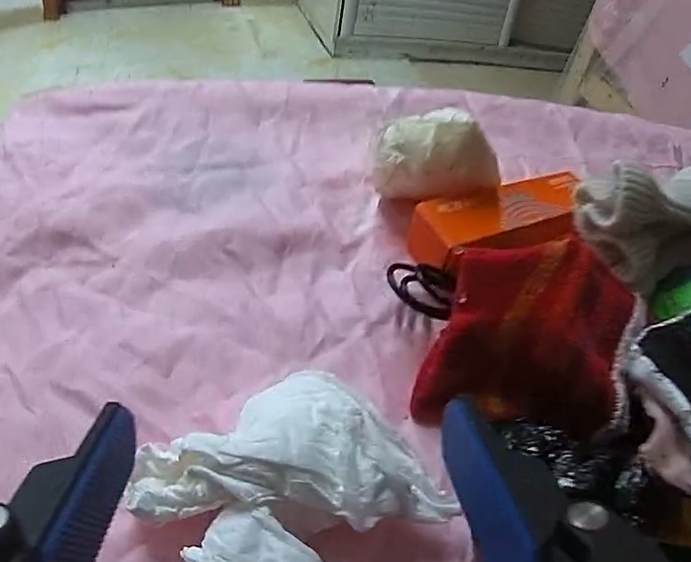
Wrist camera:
How much more remote from the camera is point column 283, row 49 than point column 144, row 526?
About 1867 mm.
Is point column 410, row 370 further away from the camera than point column 569, row 77? Yes or no?
No
Of point column 449, row 347 and point column 190, row 41, is the latter farther from the camera? Yes or no?
Yes
how far away is point column 476, row 230 from the camera in this shot
Approximately 202 mm.
